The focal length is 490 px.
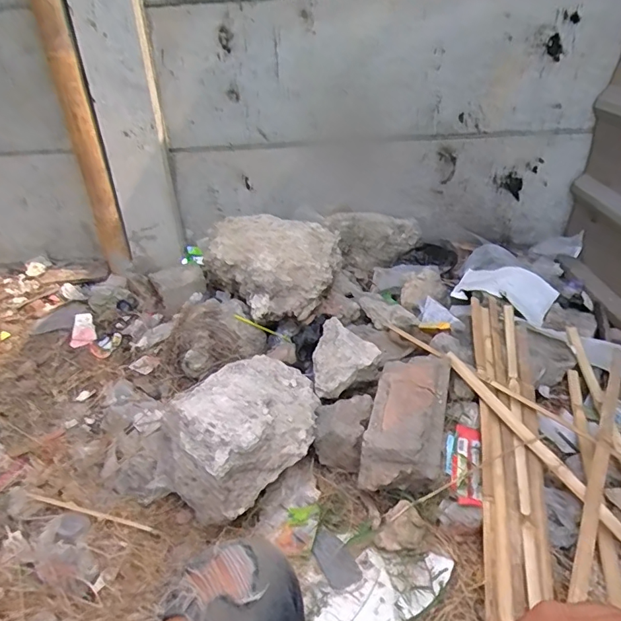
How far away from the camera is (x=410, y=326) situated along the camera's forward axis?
4.345 ft

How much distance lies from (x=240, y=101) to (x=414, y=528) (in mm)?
1220

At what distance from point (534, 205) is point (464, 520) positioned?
1106mm

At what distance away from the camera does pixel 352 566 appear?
875 millimetres

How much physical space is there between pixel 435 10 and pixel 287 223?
700mm

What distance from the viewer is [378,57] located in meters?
1.392

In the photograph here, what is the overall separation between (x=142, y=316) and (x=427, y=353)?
85.4 centimetres

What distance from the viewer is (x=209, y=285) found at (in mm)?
1454

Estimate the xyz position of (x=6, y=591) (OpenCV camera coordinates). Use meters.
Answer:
(-0.529, 0.490, 0.853)

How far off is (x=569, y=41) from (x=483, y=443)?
113.2 cm

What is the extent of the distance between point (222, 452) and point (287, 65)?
1.111m

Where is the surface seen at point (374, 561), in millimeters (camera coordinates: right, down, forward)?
(118, 459, 893)

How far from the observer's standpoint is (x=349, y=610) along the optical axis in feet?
2.725

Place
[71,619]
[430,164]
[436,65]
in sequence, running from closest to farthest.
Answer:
[71,619]
[436,65]
[430,164]

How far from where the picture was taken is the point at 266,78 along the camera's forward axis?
1.423m

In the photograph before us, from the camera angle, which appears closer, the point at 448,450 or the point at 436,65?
the point at 448,450

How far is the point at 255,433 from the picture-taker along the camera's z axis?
89.2 centimetres

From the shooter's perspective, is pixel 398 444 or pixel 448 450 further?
pixel 448 450

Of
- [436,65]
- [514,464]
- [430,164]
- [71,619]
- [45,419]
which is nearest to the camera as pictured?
[71,619]

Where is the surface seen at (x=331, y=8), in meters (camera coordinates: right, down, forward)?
(0.058, -0.819, 1.327)

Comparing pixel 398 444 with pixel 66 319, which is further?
pixel 66 319

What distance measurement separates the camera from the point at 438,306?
52.84 inches

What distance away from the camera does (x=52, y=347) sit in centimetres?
136.6
